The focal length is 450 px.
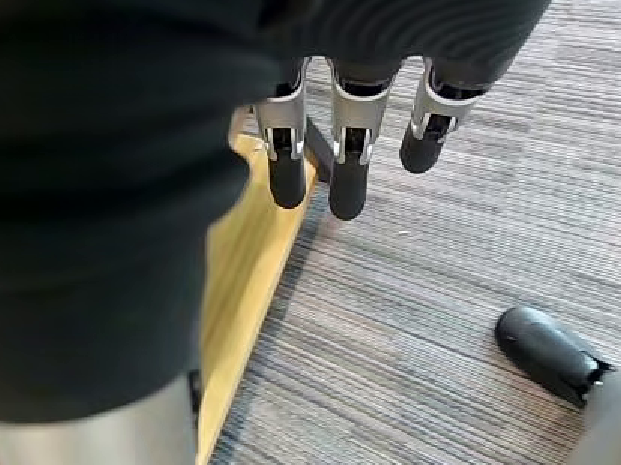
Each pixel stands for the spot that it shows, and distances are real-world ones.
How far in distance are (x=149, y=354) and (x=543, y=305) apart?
541 mm

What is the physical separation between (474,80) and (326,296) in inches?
20.28

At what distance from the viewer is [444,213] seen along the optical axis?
0.57 metres

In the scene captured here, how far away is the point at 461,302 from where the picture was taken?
543mm

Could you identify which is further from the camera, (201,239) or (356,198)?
(356,198)

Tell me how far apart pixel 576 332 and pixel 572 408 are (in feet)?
0.26

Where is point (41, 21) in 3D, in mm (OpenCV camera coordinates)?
(-23, -18, 39)

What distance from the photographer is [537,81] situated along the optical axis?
0.57 meters

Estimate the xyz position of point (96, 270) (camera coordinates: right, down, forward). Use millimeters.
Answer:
(-24, 4, 50)

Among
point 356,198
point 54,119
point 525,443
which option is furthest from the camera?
point 525,443

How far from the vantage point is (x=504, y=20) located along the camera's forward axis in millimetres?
69

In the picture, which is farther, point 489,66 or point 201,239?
point 489,66

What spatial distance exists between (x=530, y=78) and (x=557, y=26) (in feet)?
0.26

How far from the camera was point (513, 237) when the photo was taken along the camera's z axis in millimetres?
538

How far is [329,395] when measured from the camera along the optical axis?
0.57m

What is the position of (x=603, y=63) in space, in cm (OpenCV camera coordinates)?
(35.9, -20.7, 54.4)

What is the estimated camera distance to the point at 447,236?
56.5 centimetres

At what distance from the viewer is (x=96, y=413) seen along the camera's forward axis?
0.06 metres

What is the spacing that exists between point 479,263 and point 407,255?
0.09m

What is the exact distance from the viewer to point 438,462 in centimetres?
51.6

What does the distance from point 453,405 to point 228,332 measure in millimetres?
271

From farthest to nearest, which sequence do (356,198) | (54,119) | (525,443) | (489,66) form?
1. (525,443)
2. (356,198)
3. (489,66)
4. (54,119)

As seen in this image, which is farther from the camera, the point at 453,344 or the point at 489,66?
the point at 453,344
